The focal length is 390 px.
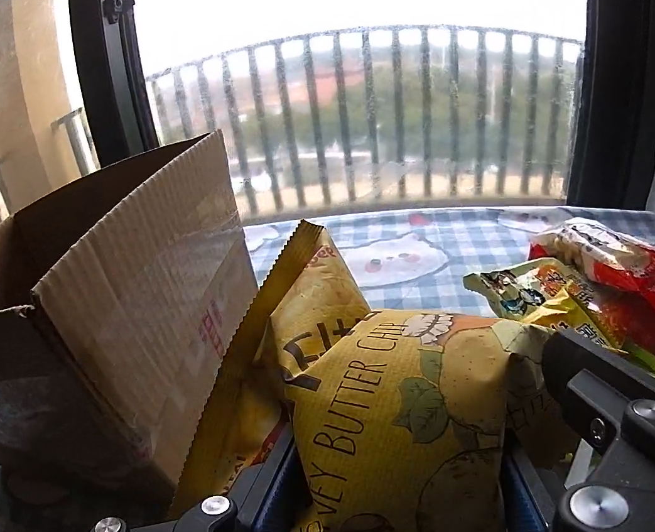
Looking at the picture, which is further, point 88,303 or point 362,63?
point 362,63

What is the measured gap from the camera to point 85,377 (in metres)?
0.119

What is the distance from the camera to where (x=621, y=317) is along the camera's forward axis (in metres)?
0.208

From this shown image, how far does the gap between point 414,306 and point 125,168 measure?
0.254 m

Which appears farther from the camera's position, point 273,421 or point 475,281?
point 475,281

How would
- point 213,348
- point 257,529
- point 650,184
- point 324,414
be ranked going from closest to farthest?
point 257,529
point 324,414
point 213,348
point 650,184

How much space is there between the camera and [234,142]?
63.1 cm

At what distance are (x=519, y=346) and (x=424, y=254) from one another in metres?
0.260

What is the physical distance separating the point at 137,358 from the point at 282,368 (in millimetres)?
84

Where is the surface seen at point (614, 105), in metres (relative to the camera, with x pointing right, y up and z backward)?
(0.427, 0.281, -0.451)

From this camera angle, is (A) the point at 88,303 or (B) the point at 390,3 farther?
(B) the point at 390,3

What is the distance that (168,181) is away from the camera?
7.36 inches

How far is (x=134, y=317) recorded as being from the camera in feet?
0.507

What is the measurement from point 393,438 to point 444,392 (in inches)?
0.70

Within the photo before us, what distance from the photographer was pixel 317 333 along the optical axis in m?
0.123

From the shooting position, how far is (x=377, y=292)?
318mm

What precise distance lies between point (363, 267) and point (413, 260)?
4.6cm

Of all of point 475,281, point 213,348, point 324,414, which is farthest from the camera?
point 475,281

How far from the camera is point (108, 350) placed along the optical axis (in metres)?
0.134

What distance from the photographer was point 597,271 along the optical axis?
235mm

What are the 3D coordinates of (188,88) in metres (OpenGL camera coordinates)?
(-0.241, 0.302, -0.574)

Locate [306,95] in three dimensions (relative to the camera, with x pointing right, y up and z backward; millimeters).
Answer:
(-42, 273, -579)

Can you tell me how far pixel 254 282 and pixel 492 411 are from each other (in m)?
0.245
